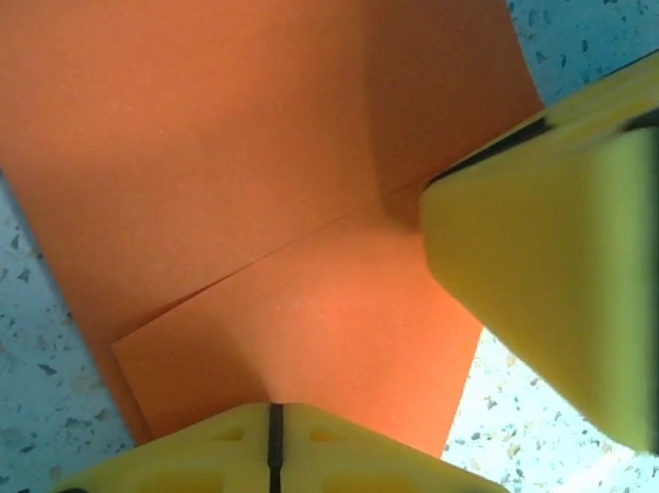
Right now, the orange paper near (203,72) is 6.0 cm from the gripper tips.
